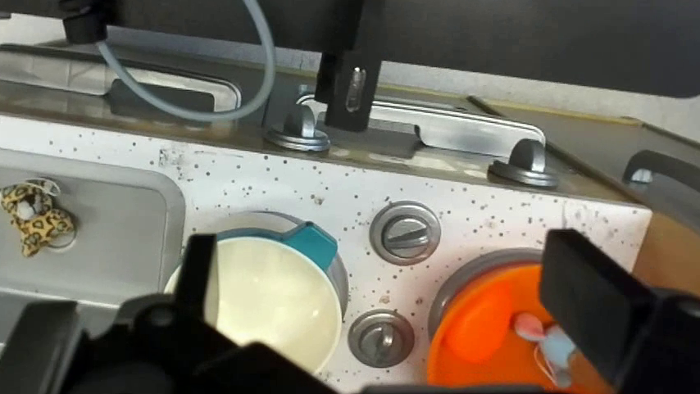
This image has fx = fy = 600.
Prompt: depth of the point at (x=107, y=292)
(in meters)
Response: The point at (x=107, y=292) sits about 0.552 m away.

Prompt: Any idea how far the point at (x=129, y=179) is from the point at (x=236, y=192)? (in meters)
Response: Around 0.084 m.

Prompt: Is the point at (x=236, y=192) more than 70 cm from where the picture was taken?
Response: No

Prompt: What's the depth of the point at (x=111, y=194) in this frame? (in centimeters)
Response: About 52.4 cm from the camera.

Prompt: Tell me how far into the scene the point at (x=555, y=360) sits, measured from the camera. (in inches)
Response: Maybe 16.6 in.

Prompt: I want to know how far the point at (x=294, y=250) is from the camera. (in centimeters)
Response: Somewhere near 40.8 cm.

